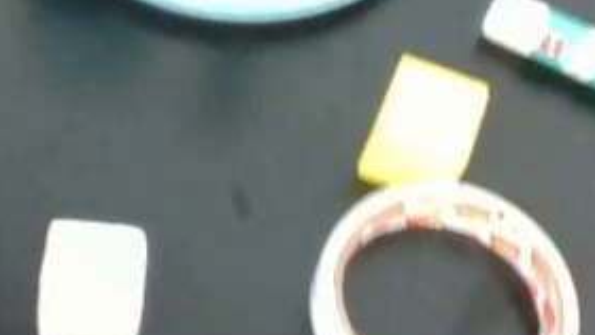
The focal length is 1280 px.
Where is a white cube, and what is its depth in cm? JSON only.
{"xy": [92, 278], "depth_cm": 44.2}
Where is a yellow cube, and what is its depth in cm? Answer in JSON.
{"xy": [428, 124], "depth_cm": 47.9}
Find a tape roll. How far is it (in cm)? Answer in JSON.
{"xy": [455, 208], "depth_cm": 48.5}
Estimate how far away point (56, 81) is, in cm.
51.3
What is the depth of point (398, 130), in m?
0.48
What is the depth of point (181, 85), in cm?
51.8
